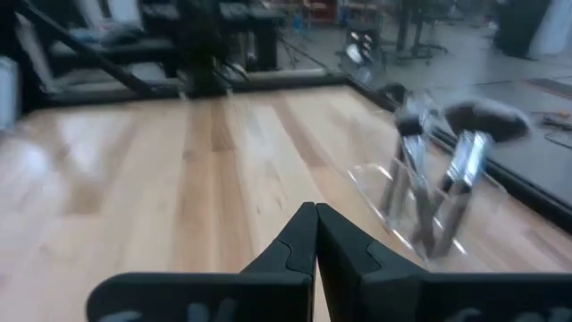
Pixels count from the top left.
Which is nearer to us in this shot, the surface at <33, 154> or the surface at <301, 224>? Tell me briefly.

Going with the surface at <301, 224>.

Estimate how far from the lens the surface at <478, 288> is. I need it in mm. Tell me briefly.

I'd say 36 mm.

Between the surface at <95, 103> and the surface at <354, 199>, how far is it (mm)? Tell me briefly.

The distance is about 615 mm.

